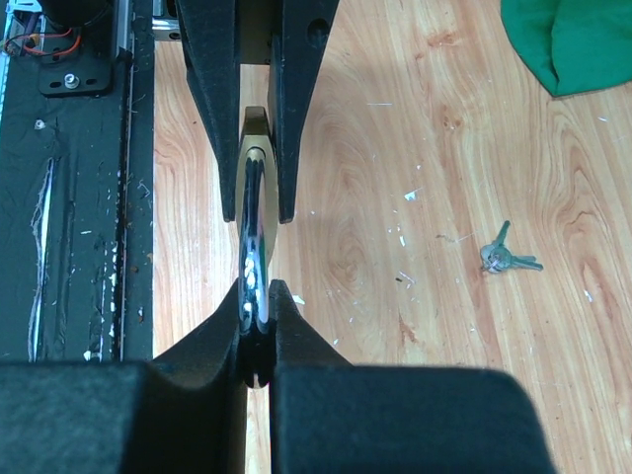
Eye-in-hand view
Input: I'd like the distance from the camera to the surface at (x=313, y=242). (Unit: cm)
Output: About 36.0 centimetres.
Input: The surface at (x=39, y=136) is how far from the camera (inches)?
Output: About 14.7 inches.
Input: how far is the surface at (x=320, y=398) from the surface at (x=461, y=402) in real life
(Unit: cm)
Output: About 1.1 centimetres.
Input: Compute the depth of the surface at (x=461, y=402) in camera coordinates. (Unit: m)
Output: About 0.033 metres.
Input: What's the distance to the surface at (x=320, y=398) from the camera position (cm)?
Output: About 3.2 centimetres.
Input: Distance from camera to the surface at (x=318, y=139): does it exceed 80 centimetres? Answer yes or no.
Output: No.
